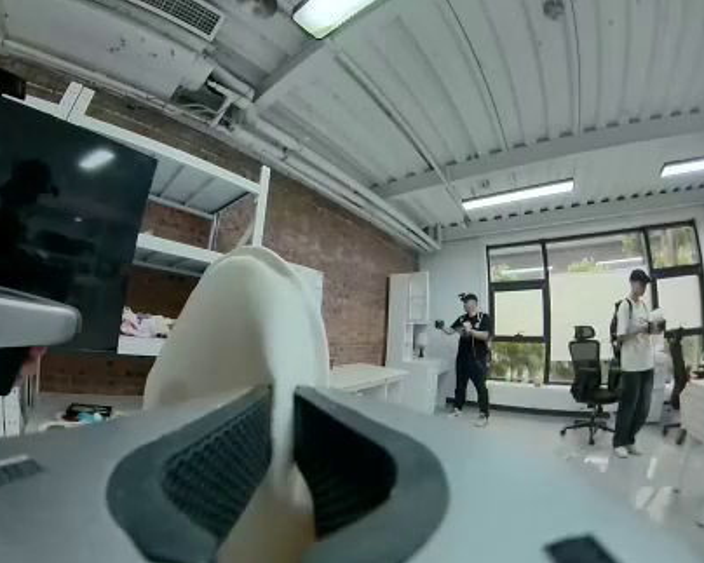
In the real scene, the point at (368, 342) and the point at (396, 281) are separated by 0.86 metres, point to point.
The point at (434, 276) lies at a distance from the point at (434, 217) of about 0.95 metres.
The estimated depth of the point at (368, 342) from the camera is 3.13 metres.
The point at (101, 149) lies at roughly 0.53 metres from the camera.
Of the two, the point at (396, 281) and the point at (239, 33), the farther is the point at (396, 281).
From the camera's viewpoint, the farther of the point at (213, 244) and the point at (434, 217) is the point at (434, 217).
The z-distance from the camera to the point at (434, 276) is 4.29 metres.
